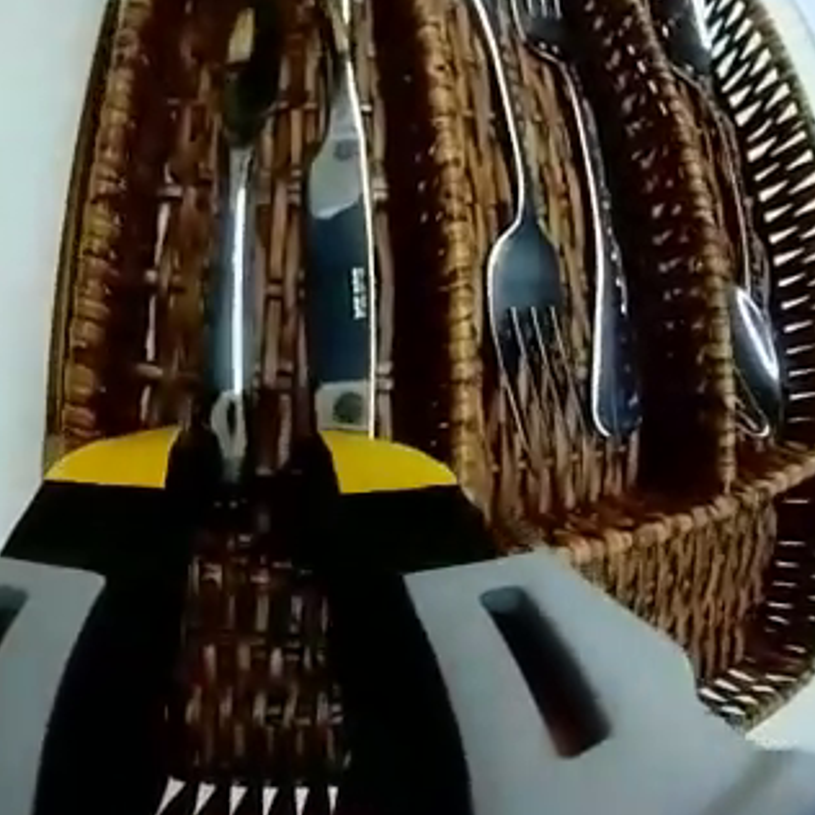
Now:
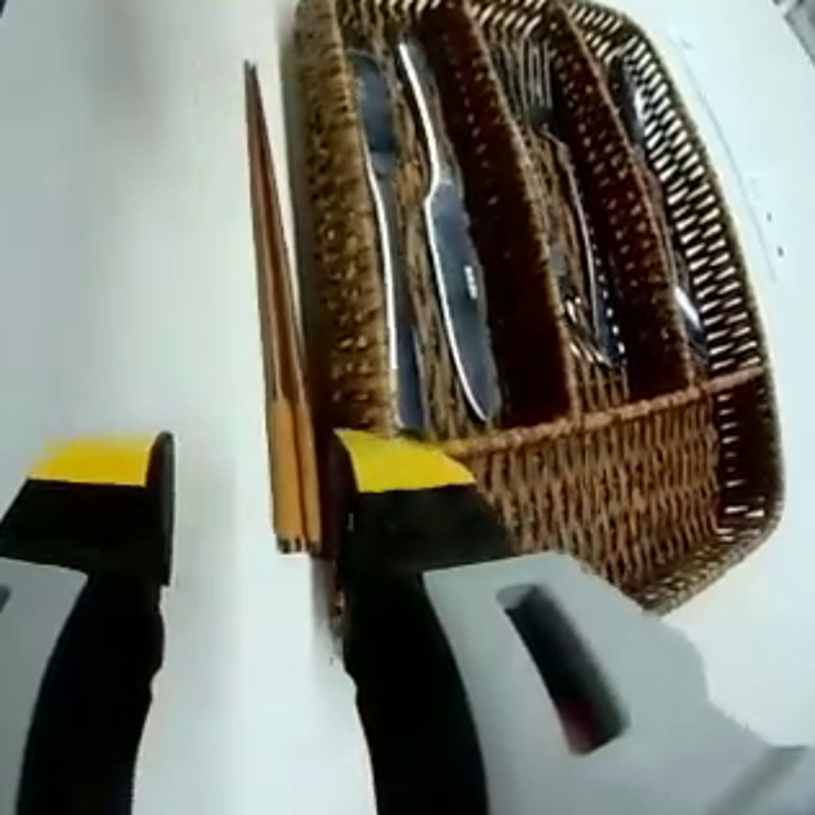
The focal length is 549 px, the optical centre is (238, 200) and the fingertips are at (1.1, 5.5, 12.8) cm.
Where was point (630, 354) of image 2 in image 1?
[651, 412]
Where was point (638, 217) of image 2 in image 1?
[679, 187]
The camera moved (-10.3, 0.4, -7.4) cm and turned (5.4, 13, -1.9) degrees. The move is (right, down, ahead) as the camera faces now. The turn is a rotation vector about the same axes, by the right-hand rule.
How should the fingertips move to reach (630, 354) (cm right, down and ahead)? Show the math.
Same point in image 1: (651, 412)
Lens distortion: too large to triangulate
Estimated depth ≈ 21.7 cm
Right of the camera ≈ 19.8 cm
Down from the camera ≈ 7.8 cm
Offset = (right, down, depth) − fingertips = (19.8, 7.8, 21.7) − (1.1, 5.5, 12.8) = (18.7, 2.3, 8.9) cm
Between the fingers? no
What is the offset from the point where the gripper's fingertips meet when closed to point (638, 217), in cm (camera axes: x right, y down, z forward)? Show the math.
Same point in image 1: (679, 187)
Lens distortion: too large to triangulate
Estimated depth ≈ 22.6 cm
Right of the camera ≈ 20.4 cm
Down from the camera ≈ 0.9 cm
Offset = (right, down, depth) − fingertips = (20.4, 0.9, 22.6) − (1.1, 5.5, 12.8) = (19.3, -4.6, 9.8) cm
Between the fingers? no
